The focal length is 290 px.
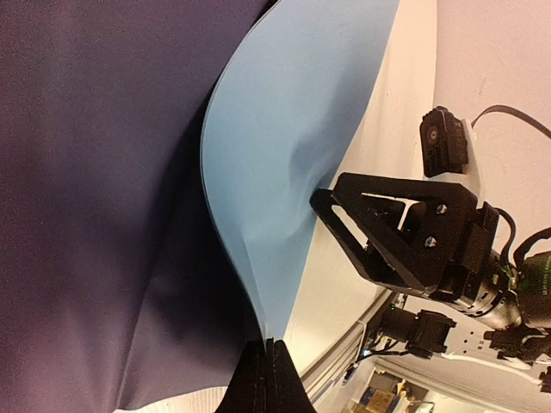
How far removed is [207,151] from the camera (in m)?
0.124

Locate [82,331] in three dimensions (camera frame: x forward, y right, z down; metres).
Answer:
(0.096, -0.077, 0.054)

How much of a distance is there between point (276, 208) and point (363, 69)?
0.471 feet

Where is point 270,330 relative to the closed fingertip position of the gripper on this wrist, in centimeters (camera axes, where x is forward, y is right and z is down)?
(11.8, 0.2, 4.8)

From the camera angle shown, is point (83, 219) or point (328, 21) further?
point (328, 21)

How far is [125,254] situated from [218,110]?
7.3 centimetres

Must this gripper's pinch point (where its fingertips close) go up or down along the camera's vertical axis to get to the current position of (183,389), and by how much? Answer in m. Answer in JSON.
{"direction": "down", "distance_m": 0.066}

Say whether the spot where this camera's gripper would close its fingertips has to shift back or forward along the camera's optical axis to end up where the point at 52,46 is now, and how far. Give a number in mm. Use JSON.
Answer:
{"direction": "back", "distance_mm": 26}

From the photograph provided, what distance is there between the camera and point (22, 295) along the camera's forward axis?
76 millimetres

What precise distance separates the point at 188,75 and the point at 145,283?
90 mm

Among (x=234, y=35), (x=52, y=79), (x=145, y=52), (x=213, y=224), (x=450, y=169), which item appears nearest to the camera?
(x=52, y=79)

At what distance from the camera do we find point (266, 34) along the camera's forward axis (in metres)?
0.132

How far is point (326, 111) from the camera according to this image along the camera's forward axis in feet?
0.634

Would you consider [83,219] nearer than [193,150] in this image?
Yes

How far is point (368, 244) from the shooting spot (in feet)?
0.692

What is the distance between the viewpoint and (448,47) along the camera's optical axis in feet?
1.694

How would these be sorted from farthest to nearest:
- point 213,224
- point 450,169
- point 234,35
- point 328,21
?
point 450,169
point 328,21
point 213,224
point 234,35

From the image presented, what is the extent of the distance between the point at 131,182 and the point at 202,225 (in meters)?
0.043

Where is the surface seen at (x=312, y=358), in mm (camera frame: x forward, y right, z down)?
(320, 55, 192)

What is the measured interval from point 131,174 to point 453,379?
0.874 meters

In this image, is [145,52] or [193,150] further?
[193,150]

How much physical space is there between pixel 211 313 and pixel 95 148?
108mm

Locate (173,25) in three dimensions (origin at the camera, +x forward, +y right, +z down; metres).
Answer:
(0.097, -0.037, -0.069)

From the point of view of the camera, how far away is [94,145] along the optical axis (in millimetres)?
87

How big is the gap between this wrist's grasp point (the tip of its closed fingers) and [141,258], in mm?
63

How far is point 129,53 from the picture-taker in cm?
8.7

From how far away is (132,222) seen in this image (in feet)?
0.350
